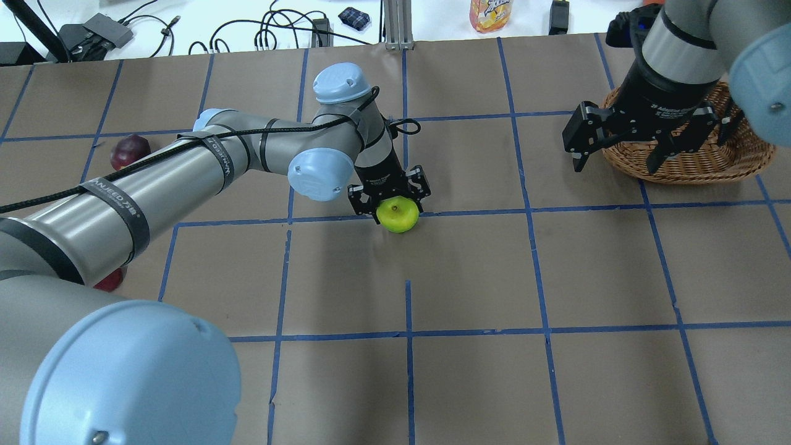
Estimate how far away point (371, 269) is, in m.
0.839
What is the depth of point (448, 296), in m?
0.807
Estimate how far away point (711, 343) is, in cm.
75.1
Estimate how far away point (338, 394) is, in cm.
74.8
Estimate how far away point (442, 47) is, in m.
1.060
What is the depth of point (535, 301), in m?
0.800
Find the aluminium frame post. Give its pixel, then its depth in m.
(398, 23), 0.995 m
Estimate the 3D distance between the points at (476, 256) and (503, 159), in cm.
23.1
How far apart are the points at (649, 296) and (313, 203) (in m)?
0.673
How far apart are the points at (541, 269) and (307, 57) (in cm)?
75.8
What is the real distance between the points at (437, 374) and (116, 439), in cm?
60.8
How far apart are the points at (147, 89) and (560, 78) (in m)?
0.996
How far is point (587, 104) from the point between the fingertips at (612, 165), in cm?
12.0
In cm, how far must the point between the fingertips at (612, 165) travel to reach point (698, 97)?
16.1
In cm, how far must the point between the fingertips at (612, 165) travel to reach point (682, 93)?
16.3
